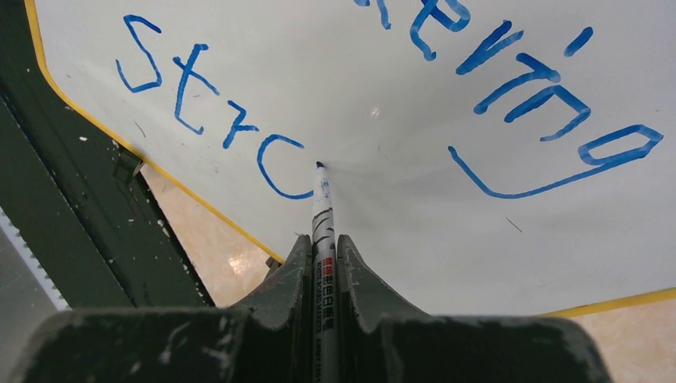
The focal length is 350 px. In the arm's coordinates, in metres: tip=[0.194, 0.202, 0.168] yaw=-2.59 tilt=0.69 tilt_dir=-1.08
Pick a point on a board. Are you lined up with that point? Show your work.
Board: pixel (480, 111)
Where the gripper would land if it went straight down: (323, 185)
Error right in the image ≈ 0.060 m
Error up in the image ≈ 0.055 m
Image right, in the arm's axes = (cos(yaw), sin(yaw)) = (cos(-2.59), sin(-2.59)) = (-0.852, -0.524)
Image up, in the arm's axes = (-sin(yaw), cos(yaw)) = (0.524, -0.852)
Move = error right × image right + error up × image up = 0.060 × (-0.852, -0.524) + 0.055 × (0.524, -0.852) = (-0.022, -0.078) m
Goal = tip + move = (0.194, 0.202) + (-0.022, -0.078) = (0.172, 0.124) m
Distance to move = √((-0.022)² + (-0.078)²) = 0.081 m
Lined up (within 0.02 m)? 0.081 ≥ 0.02, so no
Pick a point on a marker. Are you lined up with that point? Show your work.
Marker: pixel (327, 365)
Where the gripper would land if it went straight down: (323, 185)
Error right in the image ≈ -0.003 m
Error up in the image ≈ -0.011 m
Image right, in the arm's axes = (cos(yaw), sin(yaw)) = (cos(-2.59), sin(-2.59)) = (-0.852, -0.524)
Image up, in the arm's axes = (-sin(yaw), cos(yaw)) = (0.524, -0.852)
Move = error right × image right + error up × image up = -0.003 × (-0.852, -0.524) + (-0.011) × (0.524, -0.852) = (-0.003, 0.011) m
Goal = tip + move = (0.194, 0.202) + (-0.003, 0.011) = (0.191, 0.213) m
Distance to move = √((-0.003)² + 0.011²) = 0.011 m
Lined up (within 0.02 m)? 0.011 < 0.02, so yes
